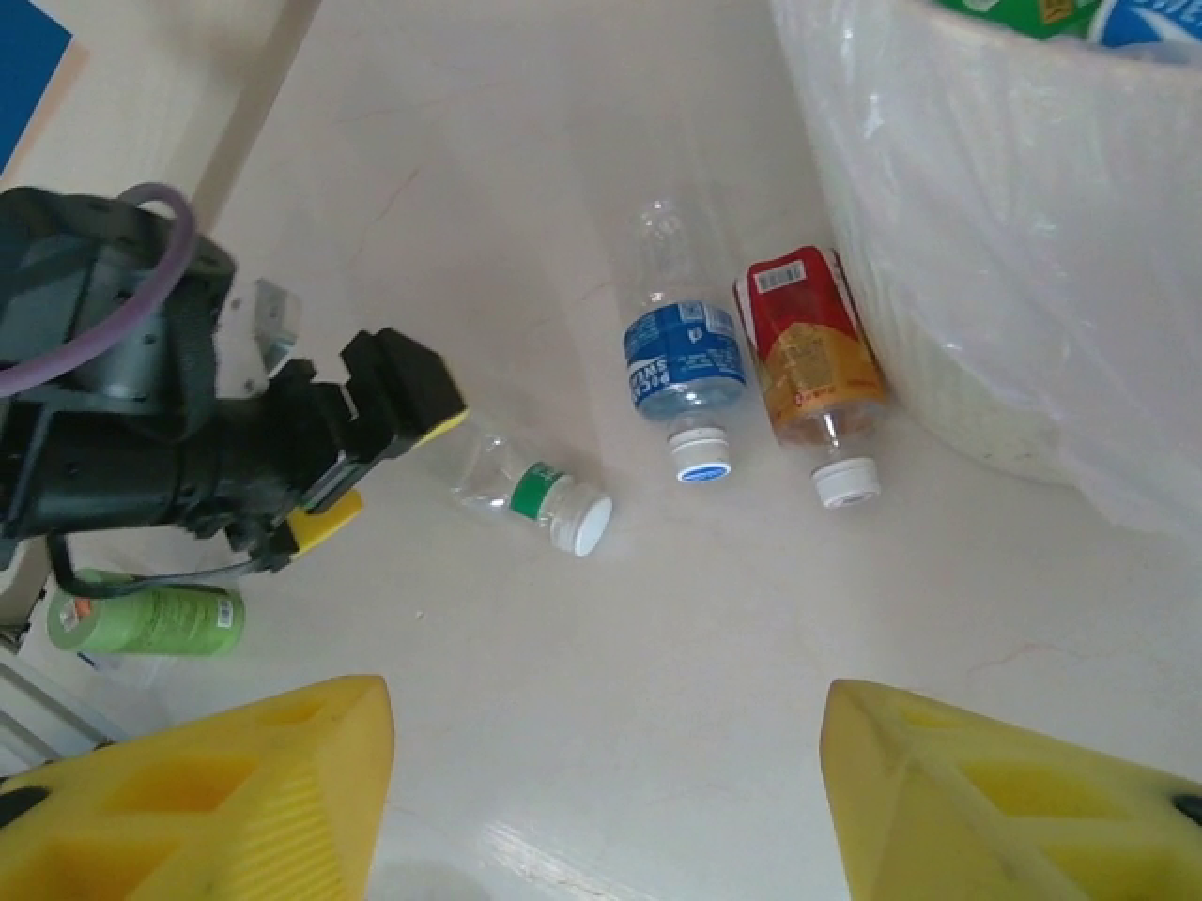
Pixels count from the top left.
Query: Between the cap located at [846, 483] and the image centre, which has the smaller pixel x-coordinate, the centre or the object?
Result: the centre
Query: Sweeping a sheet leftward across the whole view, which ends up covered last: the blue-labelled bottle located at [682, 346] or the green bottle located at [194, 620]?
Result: the green bottle
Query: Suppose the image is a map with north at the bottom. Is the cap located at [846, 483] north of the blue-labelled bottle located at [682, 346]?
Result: yes
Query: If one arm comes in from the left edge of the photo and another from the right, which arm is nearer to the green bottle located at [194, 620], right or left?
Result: left
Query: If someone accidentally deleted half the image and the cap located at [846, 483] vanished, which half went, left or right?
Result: right
